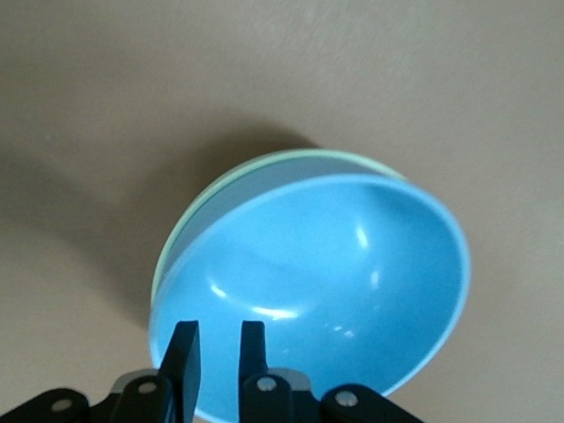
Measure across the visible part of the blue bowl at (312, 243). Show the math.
True span: about 14.4 cm
Edges: (150, 313), (466, 245)
Span in pixels = sqrt((466 - 150)^2 + (313 - 245)^2) = 323 px
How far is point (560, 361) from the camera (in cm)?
34.4
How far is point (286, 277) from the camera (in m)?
0.252
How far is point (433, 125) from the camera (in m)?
0.260
